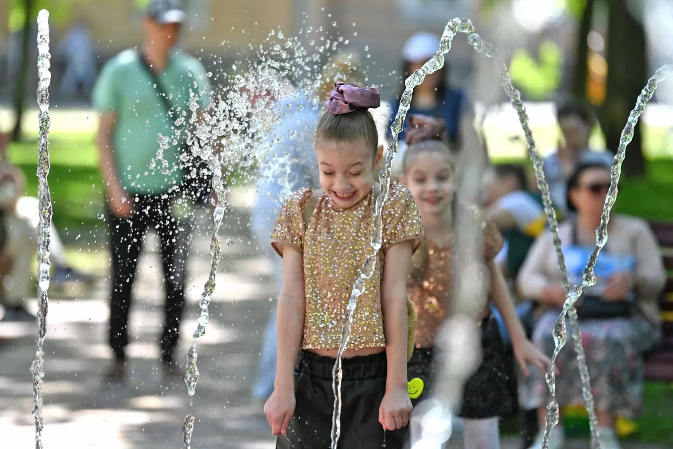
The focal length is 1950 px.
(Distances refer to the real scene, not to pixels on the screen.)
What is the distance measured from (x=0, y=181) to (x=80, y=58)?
117 ft

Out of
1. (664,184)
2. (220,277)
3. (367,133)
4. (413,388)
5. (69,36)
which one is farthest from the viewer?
(69,36)

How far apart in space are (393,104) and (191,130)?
3.47ft

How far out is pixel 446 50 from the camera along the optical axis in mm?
5937

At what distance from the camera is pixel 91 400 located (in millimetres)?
8898

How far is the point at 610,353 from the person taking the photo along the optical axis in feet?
26.3

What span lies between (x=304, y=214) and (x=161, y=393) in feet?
13.2

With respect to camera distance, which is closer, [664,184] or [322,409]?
[322,409]

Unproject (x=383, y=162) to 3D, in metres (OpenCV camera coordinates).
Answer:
(0.14, -0.18, 5.62)

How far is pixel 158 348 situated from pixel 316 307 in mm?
4514

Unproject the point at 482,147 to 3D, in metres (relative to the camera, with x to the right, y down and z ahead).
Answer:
(0.74, -0.39, 9.90)

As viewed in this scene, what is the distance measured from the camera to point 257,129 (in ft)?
22.3

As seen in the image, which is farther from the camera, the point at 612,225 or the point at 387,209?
the point at 612,225

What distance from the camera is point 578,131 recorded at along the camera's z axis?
11.6 m

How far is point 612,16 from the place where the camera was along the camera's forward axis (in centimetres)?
2112

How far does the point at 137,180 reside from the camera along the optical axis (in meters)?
7.36

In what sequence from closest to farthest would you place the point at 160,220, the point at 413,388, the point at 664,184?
1. the point at 413,388
2. the point at 160,220
3. the point at 664,184

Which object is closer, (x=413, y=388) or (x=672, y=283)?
(x=413, y=388)

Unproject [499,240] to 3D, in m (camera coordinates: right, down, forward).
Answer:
(0.55, 0.05, 6.55)

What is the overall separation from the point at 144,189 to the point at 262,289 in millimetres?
4197

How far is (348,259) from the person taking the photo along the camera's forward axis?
505cm

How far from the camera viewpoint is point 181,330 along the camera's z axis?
10.4 metres

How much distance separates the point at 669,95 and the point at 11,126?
1067 cm
